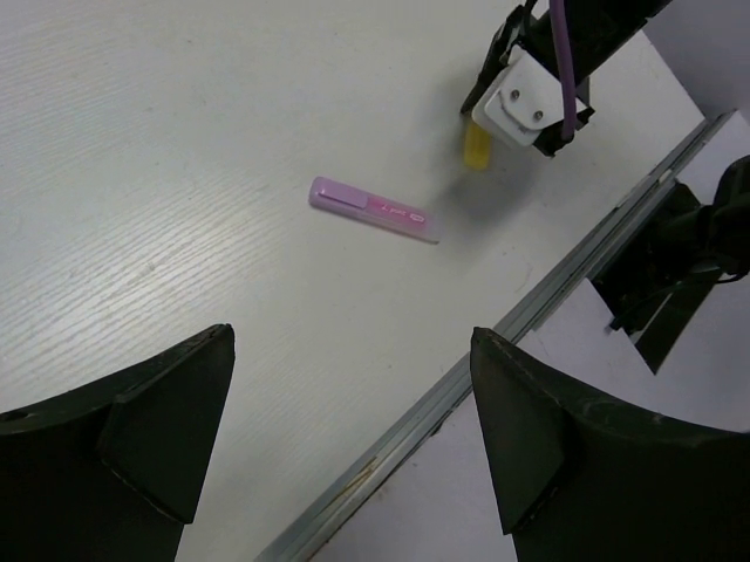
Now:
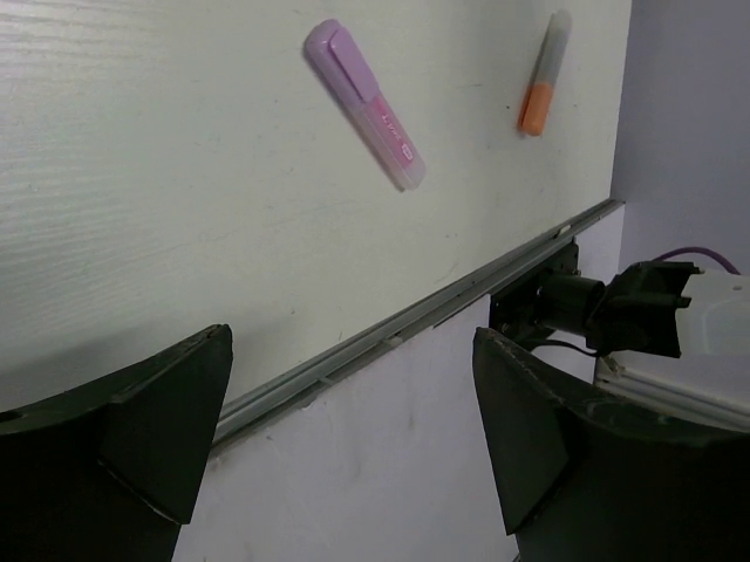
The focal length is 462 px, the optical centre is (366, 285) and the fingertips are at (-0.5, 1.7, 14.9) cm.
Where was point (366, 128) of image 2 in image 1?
[377, 221]
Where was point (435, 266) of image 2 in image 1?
[507, 280]
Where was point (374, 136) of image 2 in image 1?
[385, 222]
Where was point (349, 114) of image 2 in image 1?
[361, 219]
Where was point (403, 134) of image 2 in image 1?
[407, 208]
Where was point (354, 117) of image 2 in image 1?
[365, 220]
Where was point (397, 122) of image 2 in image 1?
[397, 203]
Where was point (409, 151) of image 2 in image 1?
[419, 216]
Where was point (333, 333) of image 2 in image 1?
[434, 370]
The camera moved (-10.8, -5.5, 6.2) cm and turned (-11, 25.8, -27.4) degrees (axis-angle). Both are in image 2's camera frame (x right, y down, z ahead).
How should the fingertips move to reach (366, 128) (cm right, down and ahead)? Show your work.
In image 1: (377, 221)
Lens distortion: small
Without the rotation = (377, 221) rotated by (11, -25.8, 27.4) degrees = (217, 80)
Shift in x = 217 − 366 = -149 px
Pixels from centre = 217 − 366 = -149 px
Depth = (focal length × move right − pixels from centre × move ahead) / shift = (462 × (-10.8) − (-149) × 6.2) / (-149) = (-4989.6 − (-923.8)) / (-149) = -4065.8 / (-149) = 27.3 cm
Right of the camera = (x − centre x) × depth / focal length = (366 − 366) × 27.3 / 462 = 0.0 cm
Down from the camera = (y − centre y) × depth / focal length = (128 − 285) × 27.3 / 462 = -9.3 cm
From the fingertips = (right, down, depth) − fingertips = (0.0, -9.3, 27.3) − (-0.5, 1.7, 14.9) = (0.5, -11.0, 12.4) cm
Would the fingertips close on that exact spot? no
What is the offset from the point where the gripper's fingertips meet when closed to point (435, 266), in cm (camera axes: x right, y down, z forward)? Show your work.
In image 1: (507, 280)
Lens distortion: small
Without the rotation = (507, 280) rotated by (11, -25.8, 27.4) degrees = (310, 209)
Shift in x = 310 − 435 = -125 px
Pixels from centre = 310 − 366 = -56 px
Depth = (focal length × move right − pixels from centre × move ahead) / shift = (462 × (-10.8) − (-56) × 6.2) / (-125) = (-4989.6 − (-347.2)) / (-125) = -4642.4 / (-125) = 37.1 cm
Right of the camera = (x − centre x) × depth / focal length = (435 − 366) × 37.1 / 462 = 5.5 cm
Down from the camera = (y − centre y) × depth / focal length = (266 − 285) × 37.1 / 462 = -1.5 cm
From the fingertips = (right, down, depth) − fingertips = (5.5, -1.5, 37.1) − (-0.5, 1.7, 14.9) = (6.0, -3.2, 22.2) cm
Would the fingertips close on that exact spot? no
